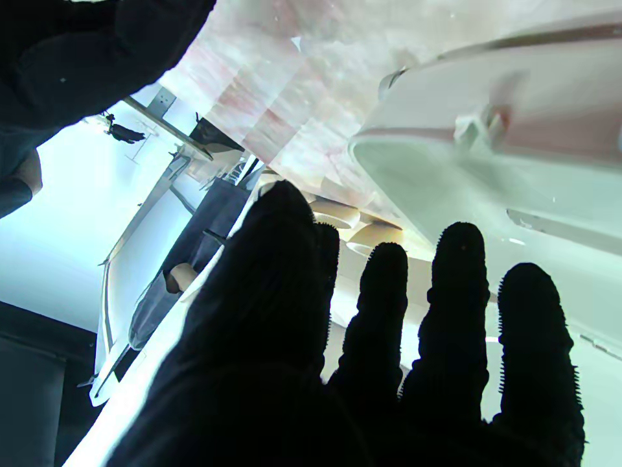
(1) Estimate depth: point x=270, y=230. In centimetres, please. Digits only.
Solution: 7.1
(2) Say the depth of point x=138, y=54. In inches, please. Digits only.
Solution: 5.0
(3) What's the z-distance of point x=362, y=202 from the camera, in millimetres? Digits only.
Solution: 518
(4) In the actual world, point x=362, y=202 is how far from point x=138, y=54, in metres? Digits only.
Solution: 0.414
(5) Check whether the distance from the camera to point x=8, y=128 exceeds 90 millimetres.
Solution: Yes.
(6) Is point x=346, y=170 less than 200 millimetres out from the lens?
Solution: No.
